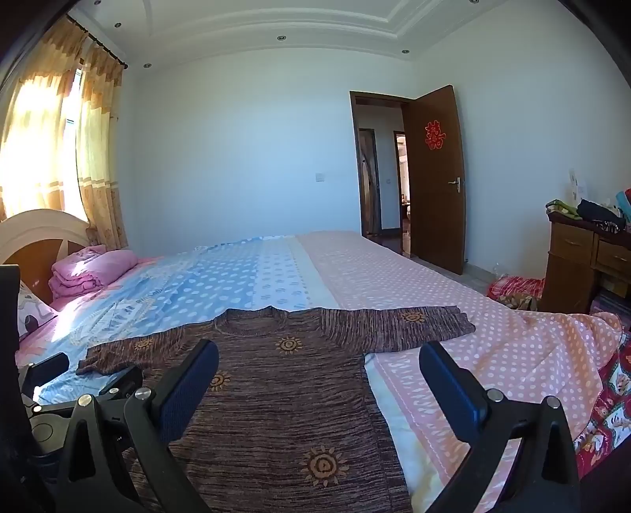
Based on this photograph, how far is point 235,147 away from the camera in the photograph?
216.1 cm

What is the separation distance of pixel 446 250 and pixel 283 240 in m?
1.91

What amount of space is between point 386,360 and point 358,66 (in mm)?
3125

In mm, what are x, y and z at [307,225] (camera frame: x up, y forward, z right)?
(487, 2545, -106)

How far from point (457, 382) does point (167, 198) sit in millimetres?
2767

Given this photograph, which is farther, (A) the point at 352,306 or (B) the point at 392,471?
(A) the point at 352,306

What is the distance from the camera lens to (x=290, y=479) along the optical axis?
0.669 feet

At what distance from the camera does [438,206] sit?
241.3 centimetres

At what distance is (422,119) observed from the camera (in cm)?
223.2

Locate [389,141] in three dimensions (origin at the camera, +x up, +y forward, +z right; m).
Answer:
(2.471, 3.969, 1.346)

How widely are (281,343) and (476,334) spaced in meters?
0.39

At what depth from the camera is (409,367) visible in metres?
0.36

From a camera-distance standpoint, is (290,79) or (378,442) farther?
(290,79)

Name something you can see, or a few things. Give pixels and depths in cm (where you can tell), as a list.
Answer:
- wooden dresser [584, 261]
- open door [434, 178]: 235.4 cm

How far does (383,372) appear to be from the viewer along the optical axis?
0.36 metres

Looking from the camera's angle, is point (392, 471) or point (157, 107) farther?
point (157, 107)

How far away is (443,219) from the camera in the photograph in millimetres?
2370

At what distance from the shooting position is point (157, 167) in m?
2.01
